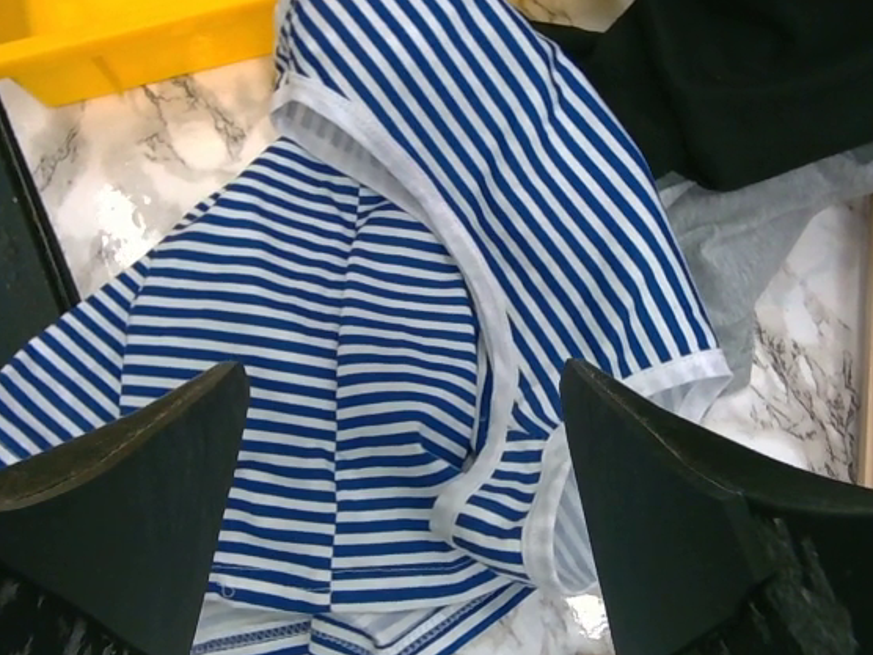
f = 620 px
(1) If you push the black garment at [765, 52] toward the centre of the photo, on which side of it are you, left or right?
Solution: Right
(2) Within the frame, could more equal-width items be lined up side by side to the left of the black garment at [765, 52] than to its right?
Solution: Yes
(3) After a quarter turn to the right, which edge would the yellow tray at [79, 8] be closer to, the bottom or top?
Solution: Top
